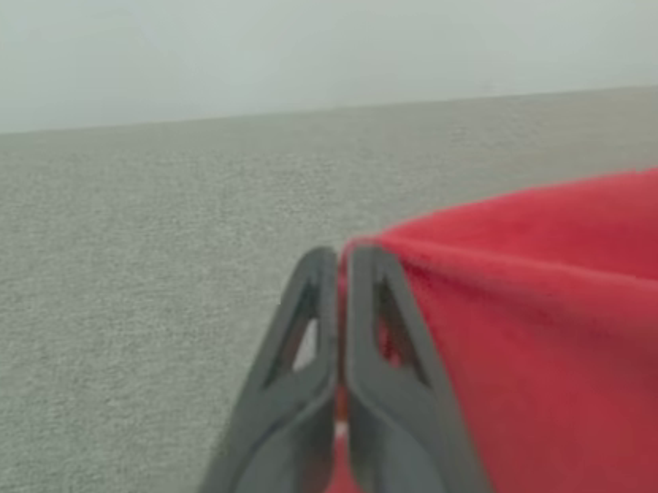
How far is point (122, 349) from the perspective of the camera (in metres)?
0.253

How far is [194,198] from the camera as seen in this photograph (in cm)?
33.5

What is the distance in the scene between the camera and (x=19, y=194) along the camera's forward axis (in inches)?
13.55

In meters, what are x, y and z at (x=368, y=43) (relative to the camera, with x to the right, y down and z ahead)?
(0.031, -0.158, 0.592)

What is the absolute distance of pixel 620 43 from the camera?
0.626 metres

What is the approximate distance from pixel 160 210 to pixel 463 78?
364 mm

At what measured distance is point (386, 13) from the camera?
58.3 cm

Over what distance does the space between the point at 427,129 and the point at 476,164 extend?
0.046 meters

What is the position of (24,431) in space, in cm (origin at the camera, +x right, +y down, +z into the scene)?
(-9.0, 5.5, 22.6)

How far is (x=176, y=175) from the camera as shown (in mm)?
354

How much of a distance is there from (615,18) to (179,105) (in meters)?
0.357

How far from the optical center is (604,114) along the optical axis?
0.413m

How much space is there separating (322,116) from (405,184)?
0.312ft

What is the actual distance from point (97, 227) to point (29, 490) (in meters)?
0.132

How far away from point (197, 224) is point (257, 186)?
40mm

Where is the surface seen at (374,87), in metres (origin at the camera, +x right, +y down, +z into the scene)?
(0.037, -0.127, 0.610)

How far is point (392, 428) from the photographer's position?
74 mm

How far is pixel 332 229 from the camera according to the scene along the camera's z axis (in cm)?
30.9
